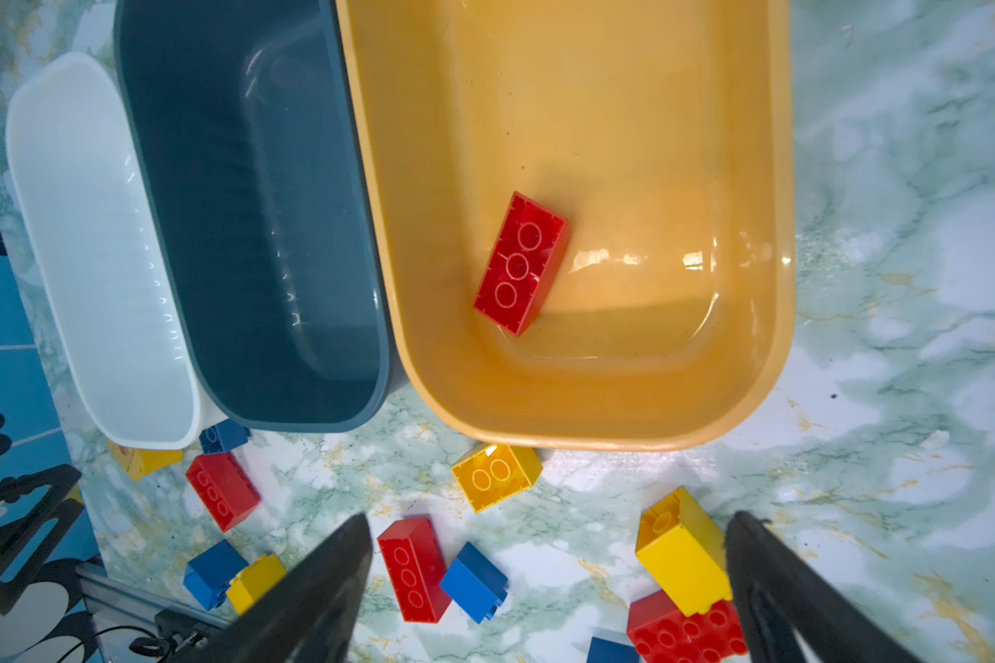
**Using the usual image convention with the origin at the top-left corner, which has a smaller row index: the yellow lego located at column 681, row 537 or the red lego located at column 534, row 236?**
the red lego

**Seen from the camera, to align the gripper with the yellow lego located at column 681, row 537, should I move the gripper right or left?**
right

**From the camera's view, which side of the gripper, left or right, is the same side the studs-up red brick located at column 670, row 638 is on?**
right

